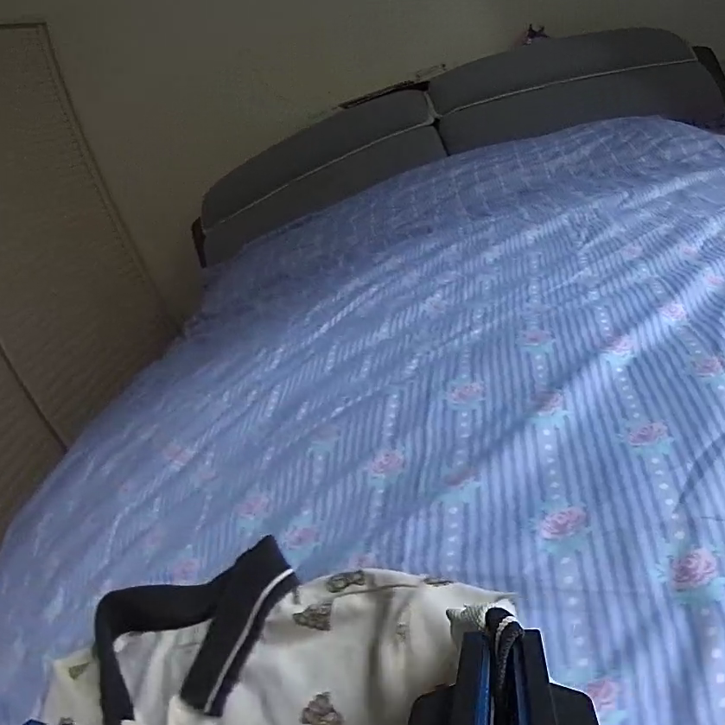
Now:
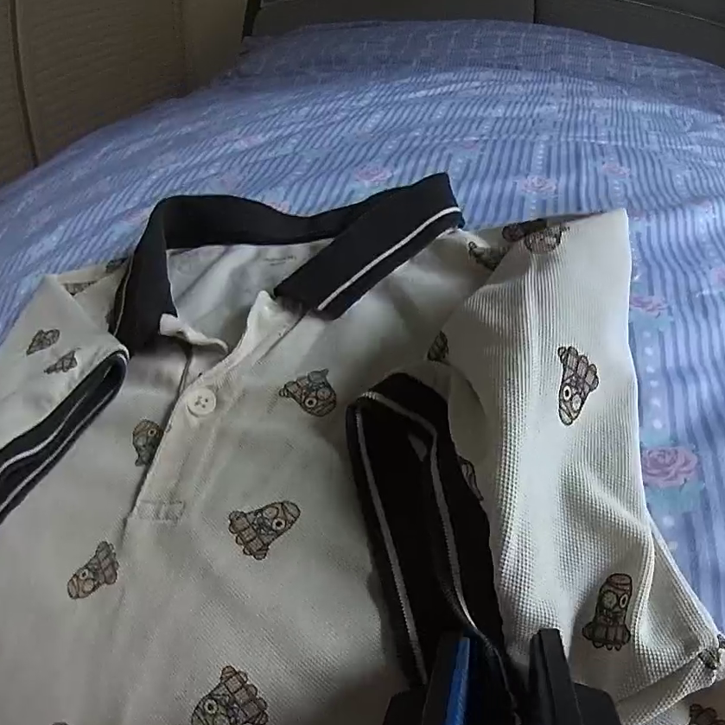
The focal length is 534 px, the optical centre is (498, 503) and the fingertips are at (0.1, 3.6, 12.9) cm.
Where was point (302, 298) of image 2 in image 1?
[195, 702]
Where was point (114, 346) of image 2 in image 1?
out of view
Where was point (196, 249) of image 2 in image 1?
[140, 636]
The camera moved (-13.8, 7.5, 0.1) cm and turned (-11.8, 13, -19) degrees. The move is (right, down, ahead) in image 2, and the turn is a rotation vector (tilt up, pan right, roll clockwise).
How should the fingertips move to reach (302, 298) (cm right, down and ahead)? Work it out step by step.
Same point in image 1: (195, 702)
Lens distortion: too large to triangulate
Depth ≈ 19.0 cm
Right of the camera ≈ -7.8 cm
Down from the camera ≈ -8.1 cm
Offset = (right, down, depth) − fingertips = (-7.8, -8.1, 19.0) − (0.1, 3.6, 12.9) = (-7.9, -11.7, 6.1) cm
Between the fingers? no
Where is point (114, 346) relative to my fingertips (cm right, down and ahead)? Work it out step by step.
Same point in image 1: out of view, so can't triangulate
Depth ≈ 17.4 cm
Right of the camera ≈ -16.1 cm
Down from the camera ≈ -6.6 cm
Offset = (right, down, depth) − fingertips = (-16.1, -6.6, 17.4) − (0.1, 3.6, 12.9) = (-16.2, -10.2, 4.5) cm
Between the fingers? no
